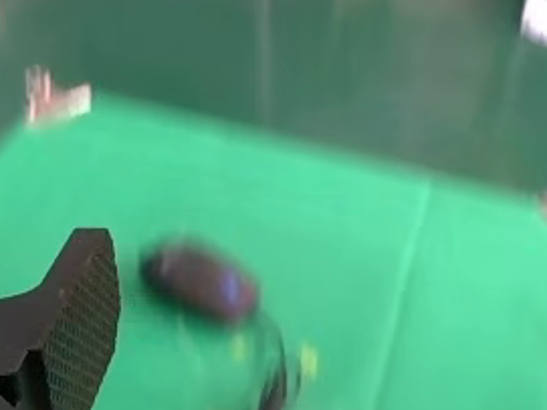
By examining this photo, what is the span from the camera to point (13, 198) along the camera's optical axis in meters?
0.820

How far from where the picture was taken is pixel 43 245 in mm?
777

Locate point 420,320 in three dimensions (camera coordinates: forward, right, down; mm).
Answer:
(731, 125, 97)

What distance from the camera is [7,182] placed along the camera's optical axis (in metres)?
0.840

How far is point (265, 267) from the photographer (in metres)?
0.770

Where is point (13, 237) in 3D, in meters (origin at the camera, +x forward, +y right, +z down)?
(0.783, -0.224, 0.028)

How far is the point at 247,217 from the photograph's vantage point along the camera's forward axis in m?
0.817

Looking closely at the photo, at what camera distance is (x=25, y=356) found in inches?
4.74

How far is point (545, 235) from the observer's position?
820mm

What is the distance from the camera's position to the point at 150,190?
33.06 inches

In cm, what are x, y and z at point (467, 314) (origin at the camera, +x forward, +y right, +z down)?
(73.9, 16.6, 9.3)

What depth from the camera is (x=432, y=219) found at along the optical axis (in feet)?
2.719
